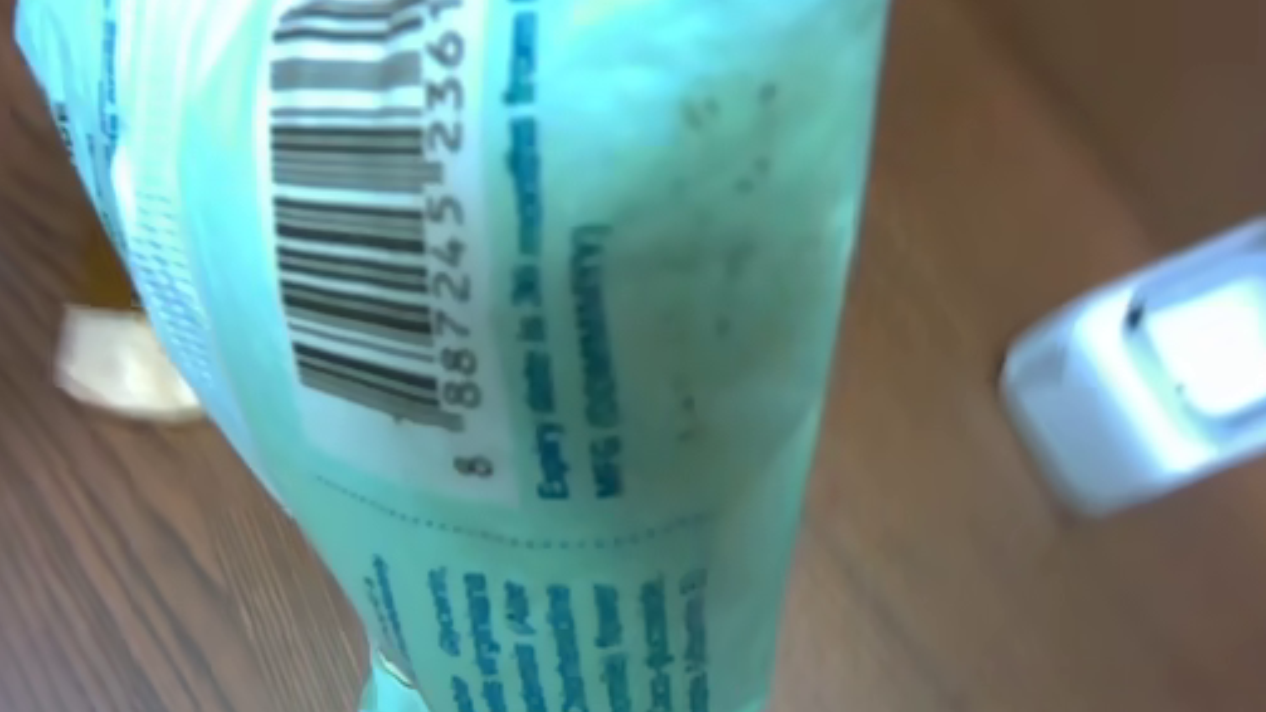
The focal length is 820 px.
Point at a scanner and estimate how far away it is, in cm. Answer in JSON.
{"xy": [1194, 363], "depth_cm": 36.8}
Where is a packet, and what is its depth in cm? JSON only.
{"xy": [567, 363], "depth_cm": 5.3}
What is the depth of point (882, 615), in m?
0.376
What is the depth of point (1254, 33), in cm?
45.9
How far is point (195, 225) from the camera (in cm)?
6.7
